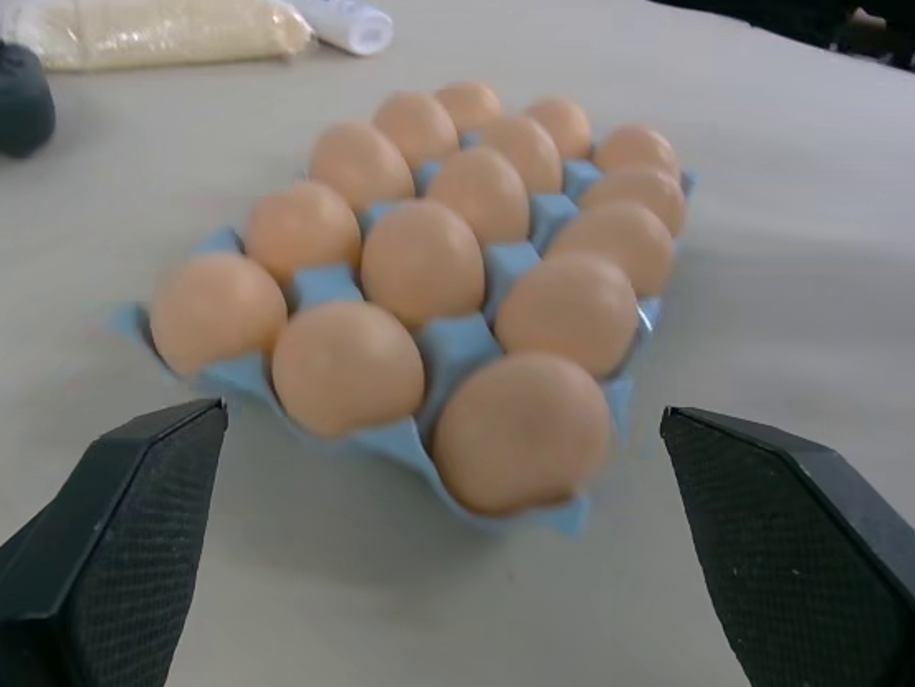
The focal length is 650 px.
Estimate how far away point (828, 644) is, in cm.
6.4
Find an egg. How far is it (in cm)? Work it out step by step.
Pixel: (523, 429)
Opposite edges: (435, 456), (607, 409)
Apparent span = sqrt((607 - 435)**2 + (456 - 409)**2) = 178 px
Actual span ~ 4.3 cm
Distance = focal length * actual span / apparent span = 650 * 4.3 / 178 = 15.7 cm
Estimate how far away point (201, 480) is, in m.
0.092
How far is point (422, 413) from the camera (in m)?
0.174
